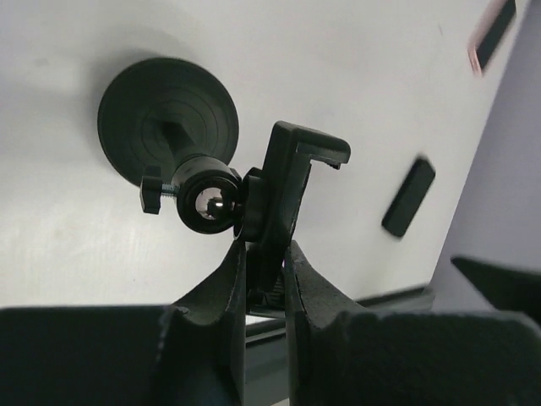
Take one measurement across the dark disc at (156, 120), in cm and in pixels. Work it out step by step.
Actual size ≈ 11.5 cm
Edge pixels: (100, 137), (231, 98)
Size in the image = √((231 − 100)² + (137 − 98)²) = 137 px
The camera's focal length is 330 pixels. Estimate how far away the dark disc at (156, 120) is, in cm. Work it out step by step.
Depth = focal length × actual size ÷ size in the image = 330 × 11.5 ÷ 137 = 27.7 cm
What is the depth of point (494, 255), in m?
0.749
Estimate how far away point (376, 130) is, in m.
0.498
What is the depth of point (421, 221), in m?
0.675
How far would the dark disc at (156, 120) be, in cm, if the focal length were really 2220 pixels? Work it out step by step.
Depth = focal length × actual size ÷ size in the image = 2220 × 11.5 ÷ 137 = 186.4 cm
